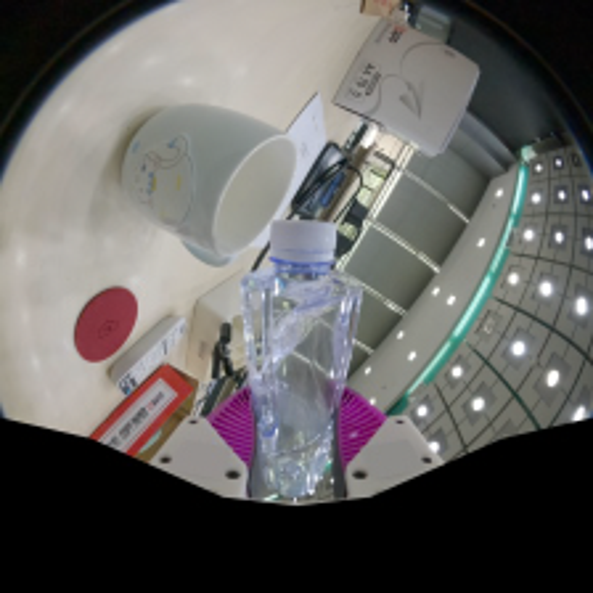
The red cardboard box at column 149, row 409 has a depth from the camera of 27 cm.
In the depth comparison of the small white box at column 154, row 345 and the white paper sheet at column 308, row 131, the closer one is the small white box.
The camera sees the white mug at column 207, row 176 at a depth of 8 cm.
